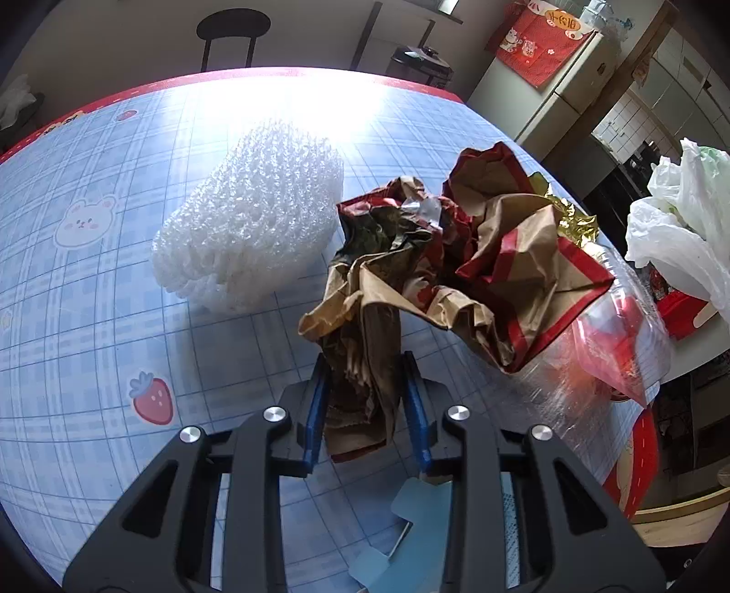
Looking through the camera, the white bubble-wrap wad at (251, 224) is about 9.4 cm away.
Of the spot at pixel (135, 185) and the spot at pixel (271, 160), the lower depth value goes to the spot at pixel (271, 160).
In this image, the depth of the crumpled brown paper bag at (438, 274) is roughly 12.7 cm.
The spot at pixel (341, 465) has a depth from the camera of 11.5 cm.
